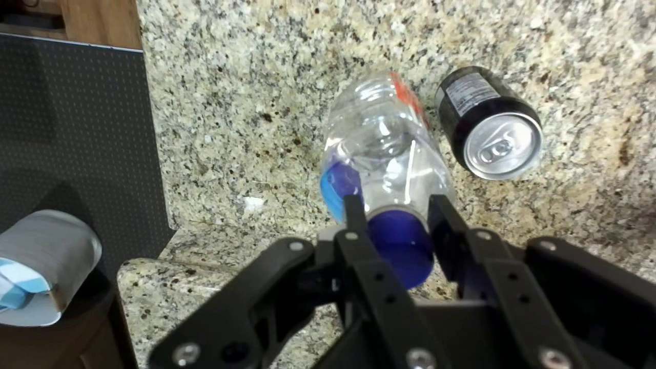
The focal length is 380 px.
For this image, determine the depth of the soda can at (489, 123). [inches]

approximately 10.5 inches

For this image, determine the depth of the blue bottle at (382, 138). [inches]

approximately 7.8 inches

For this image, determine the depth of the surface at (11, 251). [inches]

approximately 54.2 inches

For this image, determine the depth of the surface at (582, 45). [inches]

approximately 13.6 inches

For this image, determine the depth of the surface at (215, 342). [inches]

approximately 3.2 inches

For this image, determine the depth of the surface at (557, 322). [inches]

approximately 3.1 inches

